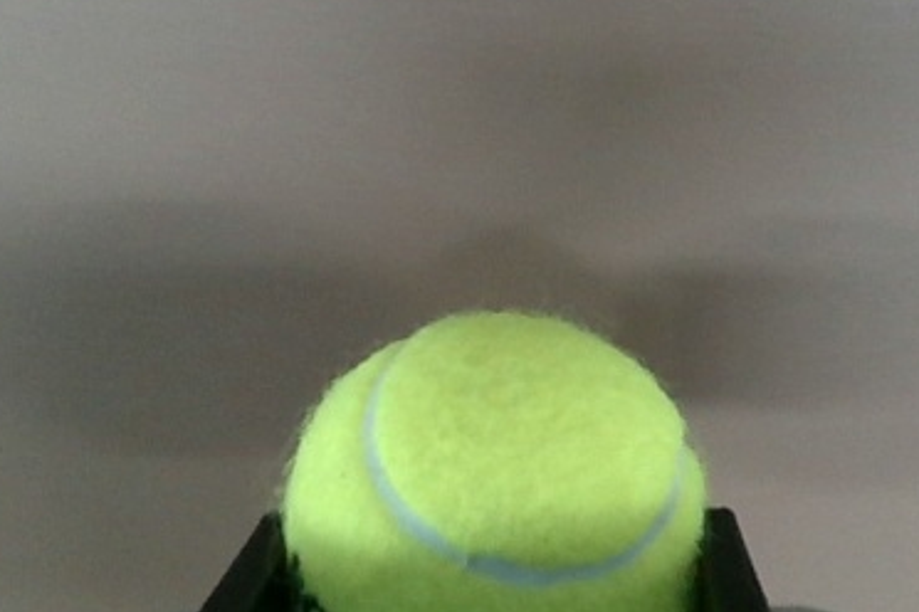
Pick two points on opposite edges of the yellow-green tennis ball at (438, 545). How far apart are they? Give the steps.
True size ≈ 5.8 cm
Edges: (287, 545), (697, 545)
Apparent size = 697 - 287 = 410 px
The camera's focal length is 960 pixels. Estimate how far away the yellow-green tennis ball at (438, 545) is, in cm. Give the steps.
Depth = focal length · true size / apparent size = 960 · 5.8 / 410 = 13.6 cm
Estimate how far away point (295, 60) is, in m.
0.196
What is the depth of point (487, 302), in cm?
21.5
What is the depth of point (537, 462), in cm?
12.7
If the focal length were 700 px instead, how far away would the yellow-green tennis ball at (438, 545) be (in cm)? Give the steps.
Depth = focal length · true size / apparent size = 700 · 5.8 / 410 = 9.9 cm
